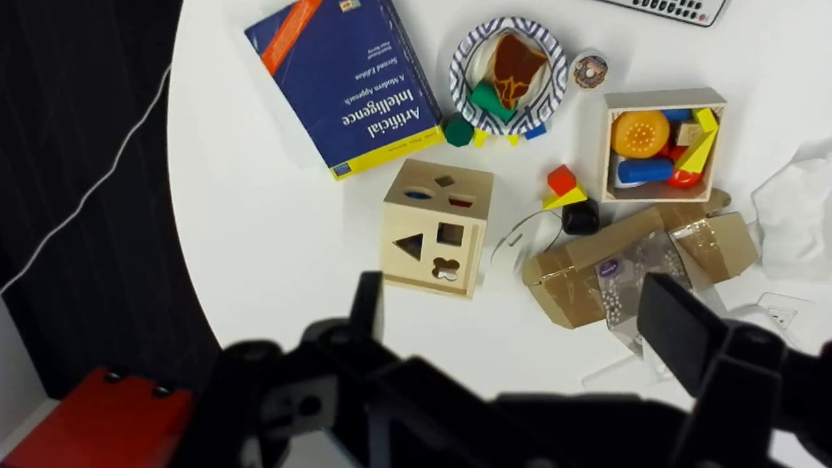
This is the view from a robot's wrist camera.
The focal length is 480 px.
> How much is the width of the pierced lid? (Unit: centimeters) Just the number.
14.3
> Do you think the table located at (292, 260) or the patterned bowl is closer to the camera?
patterned bowl
